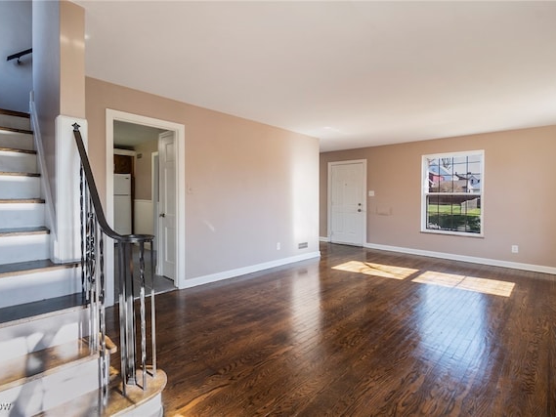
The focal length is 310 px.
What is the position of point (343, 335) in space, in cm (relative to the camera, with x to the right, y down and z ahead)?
(57, 112, 273)

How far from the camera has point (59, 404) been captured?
1.40m

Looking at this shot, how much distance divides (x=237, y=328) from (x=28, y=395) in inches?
67.8

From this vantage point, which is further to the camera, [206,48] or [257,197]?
[257,197]

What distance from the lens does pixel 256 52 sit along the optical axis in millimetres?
2632

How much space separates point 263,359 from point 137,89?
3153 millimetres

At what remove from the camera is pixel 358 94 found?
12.0 feet

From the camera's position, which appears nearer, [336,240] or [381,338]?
[381,338]

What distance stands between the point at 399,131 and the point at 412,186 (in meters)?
1.48

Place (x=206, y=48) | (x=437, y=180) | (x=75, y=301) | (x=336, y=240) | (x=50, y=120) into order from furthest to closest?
(x=336, y=240), (x=437, y=180), (x=206, y=48), (x=50, y=120), (x=75, y=301)

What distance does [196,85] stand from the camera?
3.38m

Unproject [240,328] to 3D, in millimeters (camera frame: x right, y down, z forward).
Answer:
(-348, 1117, 2852)

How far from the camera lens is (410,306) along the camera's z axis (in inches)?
137

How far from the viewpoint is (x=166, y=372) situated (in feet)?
6.89

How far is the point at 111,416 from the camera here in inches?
53.2

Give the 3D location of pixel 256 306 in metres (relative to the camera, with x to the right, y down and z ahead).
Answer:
(-0.24, 1.09, 3.44)

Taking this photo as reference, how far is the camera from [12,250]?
1.87 meters

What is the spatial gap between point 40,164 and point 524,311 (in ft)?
15.9

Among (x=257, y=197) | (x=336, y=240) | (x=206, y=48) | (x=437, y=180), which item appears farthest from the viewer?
(x=336, y=240)

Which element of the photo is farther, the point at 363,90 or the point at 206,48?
the point at 363,90

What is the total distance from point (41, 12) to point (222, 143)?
2.43 m

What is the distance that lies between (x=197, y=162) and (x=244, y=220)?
3.91ft

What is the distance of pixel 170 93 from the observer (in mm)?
3631
